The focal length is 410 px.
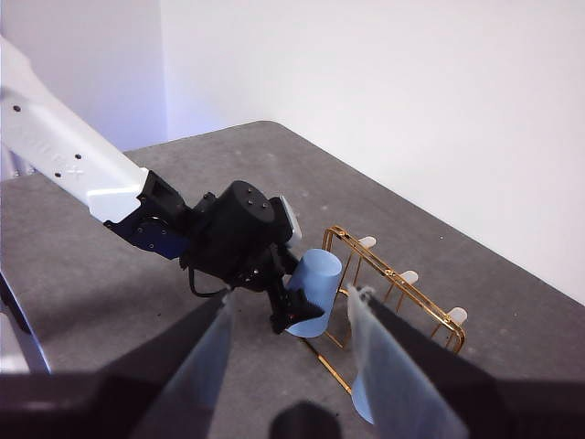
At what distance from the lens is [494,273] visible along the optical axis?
80.9 cm

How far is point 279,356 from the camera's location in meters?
0.601

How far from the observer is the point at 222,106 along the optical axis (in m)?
1.307

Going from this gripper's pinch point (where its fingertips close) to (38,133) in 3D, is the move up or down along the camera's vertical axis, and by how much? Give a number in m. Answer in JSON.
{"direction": "up", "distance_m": 0.104}

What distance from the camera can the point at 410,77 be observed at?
2.772ft

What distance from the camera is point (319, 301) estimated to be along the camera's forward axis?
546mm

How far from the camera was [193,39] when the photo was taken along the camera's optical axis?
1262 millimetres

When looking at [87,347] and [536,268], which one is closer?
[87,347]

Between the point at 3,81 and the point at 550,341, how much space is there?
2.687 ft

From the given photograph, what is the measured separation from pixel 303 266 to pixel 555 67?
523mm

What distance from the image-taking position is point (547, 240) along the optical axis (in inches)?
30.78

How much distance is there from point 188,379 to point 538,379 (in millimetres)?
703

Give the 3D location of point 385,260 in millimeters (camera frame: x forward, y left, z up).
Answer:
(796, -165, -81)

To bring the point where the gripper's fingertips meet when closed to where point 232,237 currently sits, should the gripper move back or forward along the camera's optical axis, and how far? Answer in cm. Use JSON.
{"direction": "forward", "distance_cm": 31.3}

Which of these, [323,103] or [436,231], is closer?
[436,231]

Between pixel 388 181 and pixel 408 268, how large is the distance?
27.4cm

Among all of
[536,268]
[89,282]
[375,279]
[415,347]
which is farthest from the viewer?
[536,268]

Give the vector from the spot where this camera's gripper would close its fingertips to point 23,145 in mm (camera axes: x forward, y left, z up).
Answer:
(242, 245, 94)

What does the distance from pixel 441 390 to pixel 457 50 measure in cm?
80.8

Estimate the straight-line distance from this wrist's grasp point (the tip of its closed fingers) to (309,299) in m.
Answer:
0.425

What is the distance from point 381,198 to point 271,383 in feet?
1.758

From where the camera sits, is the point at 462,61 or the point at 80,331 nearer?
the point at 80,331

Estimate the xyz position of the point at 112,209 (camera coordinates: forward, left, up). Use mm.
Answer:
(410, 185, 8)

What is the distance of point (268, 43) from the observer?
1.070 m

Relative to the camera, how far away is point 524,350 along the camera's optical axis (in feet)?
2.204

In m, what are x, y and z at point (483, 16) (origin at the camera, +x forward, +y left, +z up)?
(0.708, -0.314, 0.345)

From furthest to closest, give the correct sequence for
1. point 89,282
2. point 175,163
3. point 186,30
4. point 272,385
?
1. point 186,30
2. point 175,163
3. point 89,282
4. point 272,385
